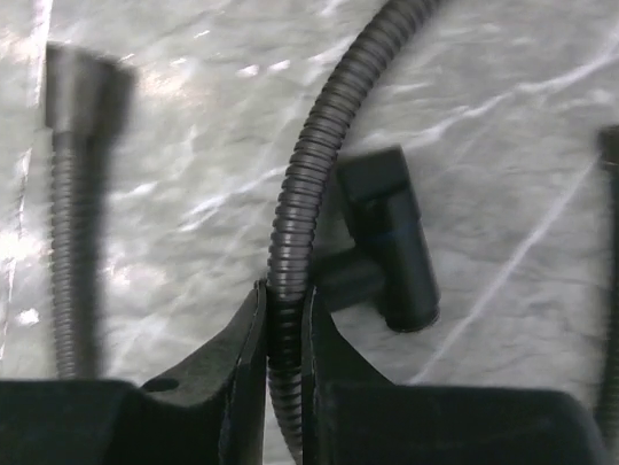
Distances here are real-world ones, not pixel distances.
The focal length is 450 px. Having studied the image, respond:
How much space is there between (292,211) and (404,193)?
0.133ft

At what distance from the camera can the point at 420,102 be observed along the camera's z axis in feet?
0.54

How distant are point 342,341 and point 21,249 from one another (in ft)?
0.42

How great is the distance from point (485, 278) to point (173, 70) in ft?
0.46

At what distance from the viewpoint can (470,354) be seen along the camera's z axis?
186 mm

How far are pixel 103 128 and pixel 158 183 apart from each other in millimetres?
26

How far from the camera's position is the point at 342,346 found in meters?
0.10

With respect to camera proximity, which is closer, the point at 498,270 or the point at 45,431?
the point at 45,431

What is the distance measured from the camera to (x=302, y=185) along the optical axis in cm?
14.1

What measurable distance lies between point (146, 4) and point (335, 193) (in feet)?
0.30

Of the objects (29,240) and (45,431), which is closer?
(45,431)

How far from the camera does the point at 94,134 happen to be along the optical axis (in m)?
0.15

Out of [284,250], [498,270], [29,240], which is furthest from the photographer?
[498,270]

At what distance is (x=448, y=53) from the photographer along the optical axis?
16.4 centimetres

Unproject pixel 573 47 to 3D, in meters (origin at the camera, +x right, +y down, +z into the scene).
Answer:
(0.097, -0.068, 0.168)

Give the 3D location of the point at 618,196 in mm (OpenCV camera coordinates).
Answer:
(119, -14, 174)

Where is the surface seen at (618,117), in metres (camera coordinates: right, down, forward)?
(0.119, -0.044, 0.174)

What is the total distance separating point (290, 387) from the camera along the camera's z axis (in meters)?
0.07

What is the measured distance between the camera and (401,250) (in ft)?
0.50

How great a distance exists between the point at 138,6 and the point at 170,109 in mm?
34

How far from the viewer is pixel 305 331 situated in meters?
0.11

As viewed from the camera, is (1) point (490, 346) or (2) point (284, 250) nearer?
(2) point (284, 250)

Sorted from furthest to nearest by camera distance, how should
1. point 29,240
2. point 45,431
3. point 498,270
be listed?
point 498,270, point 29,240, point 45,431
